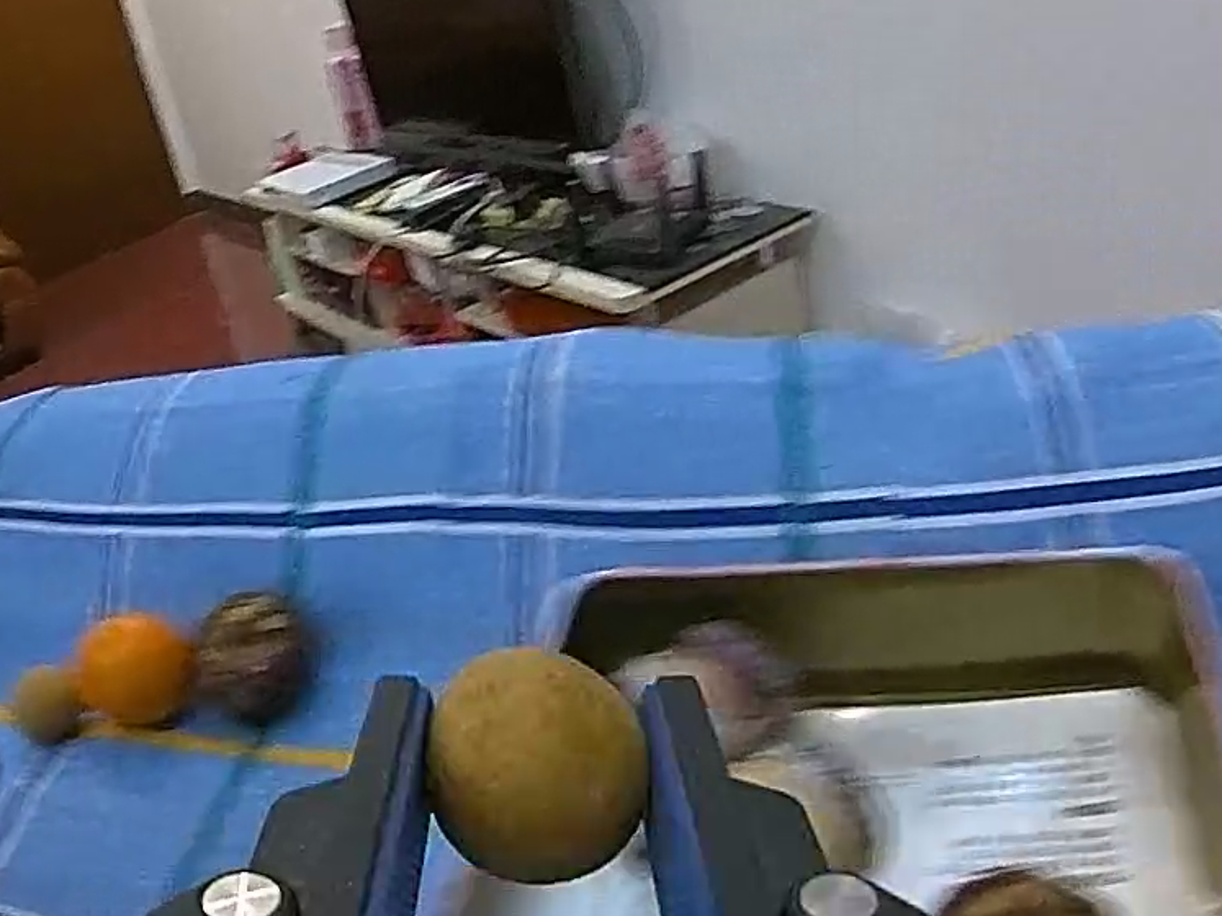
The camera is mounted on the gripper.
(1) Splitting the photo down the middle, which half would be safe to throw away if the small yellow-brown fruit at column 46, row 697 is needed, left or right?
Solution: Right.
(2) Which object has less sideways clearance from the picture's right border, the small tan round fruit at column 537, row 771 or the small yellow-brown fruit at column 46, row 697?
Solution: The small tan round fruit.
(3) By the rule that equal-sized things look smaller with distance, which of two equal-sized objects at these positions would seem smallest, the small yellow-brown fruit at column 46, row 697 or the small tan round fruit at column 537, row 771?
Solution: The small yellow-brown fruit.
